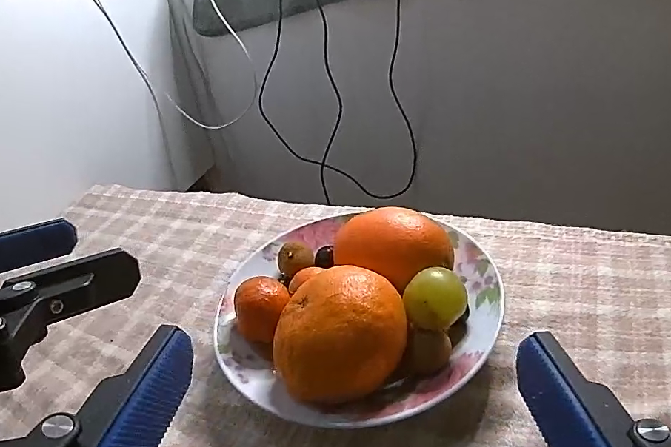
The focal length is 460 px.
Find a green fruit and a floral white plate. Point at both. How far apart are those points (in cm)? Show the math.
Green fruit: at (436, 296), depth ~ 22.5 cm
Floral white plate: at (243, 365), depth ~ 24.7 cm
Gap across the image ~ 11.5 cm
Depth gap = 24.7 - 22.5 = 2.2 cm
Straight-line distance = sqrt(gap across the image**2 + depth gap**2) = sqrt(11.5**2 + 2.2**2) = 11.7 cm
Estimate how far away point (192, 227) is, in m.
0.42
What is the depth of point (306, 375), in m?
0.21
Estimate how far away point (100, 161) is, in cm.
58.8
